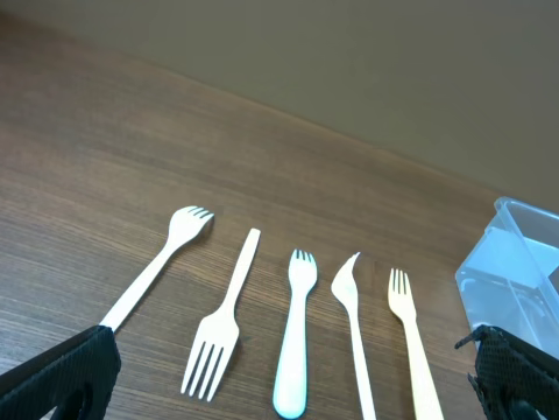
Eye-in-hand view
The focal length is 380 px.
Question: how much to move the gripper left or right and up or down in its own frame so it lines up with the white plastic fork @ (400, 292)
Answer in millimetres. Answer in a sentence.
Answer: It's 96mm to the right and 155mm down.

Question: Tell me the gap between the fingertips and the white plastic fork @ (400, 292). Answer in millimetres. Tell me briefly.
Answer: About 284mm straight-line.

